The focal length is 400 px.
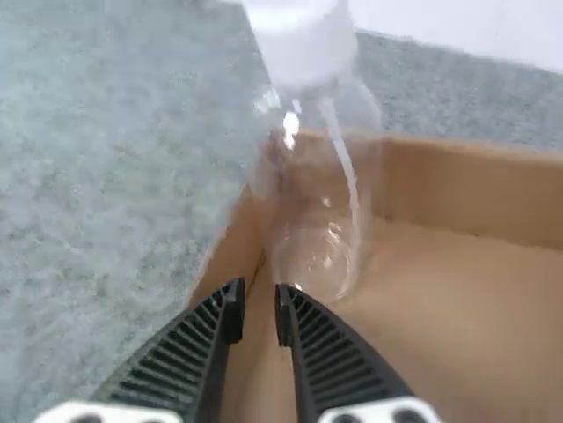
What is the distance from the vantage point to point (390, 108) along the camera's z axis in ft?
0.851

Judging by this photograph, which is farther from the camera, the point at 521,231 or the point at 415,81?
the point at 415,81

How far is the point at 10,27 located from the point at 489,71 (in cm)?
41.7

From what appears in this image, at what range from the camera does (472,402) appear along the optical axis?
5.81 inches

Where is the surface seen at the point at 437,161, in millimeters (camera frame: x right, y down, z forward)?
(61, -21, 163)

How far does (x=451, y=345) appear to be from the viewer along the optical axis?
16.1cm

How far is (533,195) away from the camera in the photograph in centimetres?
16.3

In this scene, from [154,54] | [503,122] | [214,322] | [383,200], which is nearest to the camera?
[214,322]

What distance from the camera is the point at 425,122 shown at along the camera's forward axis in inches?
9.79

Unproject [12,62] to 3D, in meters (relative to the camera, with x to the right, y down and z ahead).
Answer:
(-0.231, -0.125, 0.329)

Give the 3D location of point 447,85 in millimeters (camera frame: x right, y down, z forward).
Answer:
(107, -86, 271)

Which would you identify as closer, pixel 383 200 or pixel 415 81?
pixel 383 200

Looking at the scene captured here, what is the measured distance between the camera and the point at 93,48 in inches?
13.06

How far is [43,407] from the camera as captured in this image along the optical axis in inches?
6.31

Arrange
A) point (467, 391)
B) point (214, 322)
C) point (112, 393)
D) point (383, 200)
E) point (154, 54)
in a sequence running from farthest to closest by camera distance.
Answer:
point (154, 54), point (383, 200), point (467, 391), point (214, 322), point (112, 393)

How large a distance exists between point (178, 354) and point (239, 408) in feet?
0.230

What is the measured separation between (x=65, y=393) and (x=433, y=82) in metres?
0.275

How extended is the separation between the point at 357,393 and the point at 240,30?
321 mm

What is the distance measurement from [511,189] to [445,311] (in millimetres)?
58

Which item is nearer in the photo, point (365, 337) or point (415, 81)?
point (365, 337)

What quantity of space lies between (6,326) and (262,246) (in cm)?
12.4

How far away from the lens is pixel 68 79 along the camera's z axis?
0.304m

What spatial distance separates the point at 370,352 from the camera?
9.3 centimetres
